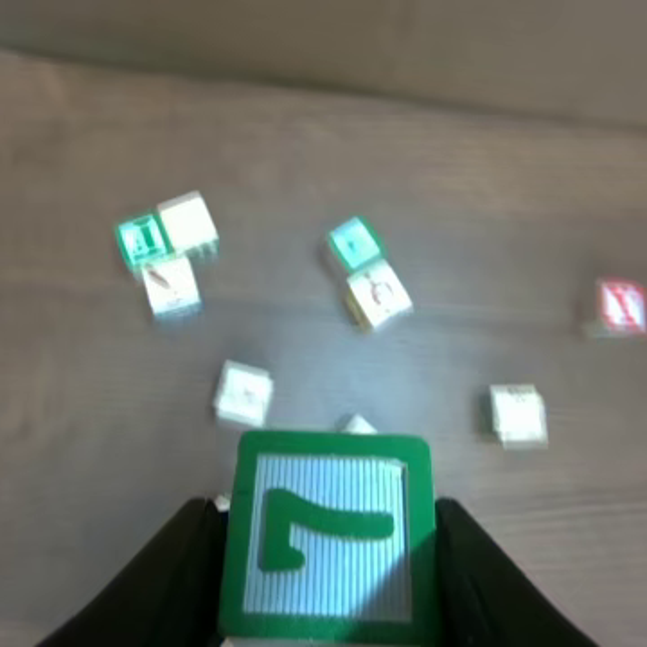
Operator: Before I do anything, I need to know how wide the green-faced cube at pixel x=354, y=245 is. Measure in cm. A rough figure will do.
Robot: ~3 centimeters
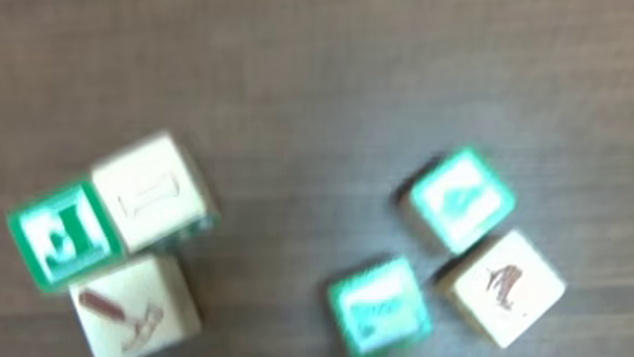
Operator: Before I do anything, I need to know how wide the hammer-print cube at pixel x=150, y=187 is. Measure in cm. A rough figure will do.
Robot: ~3 centimeters
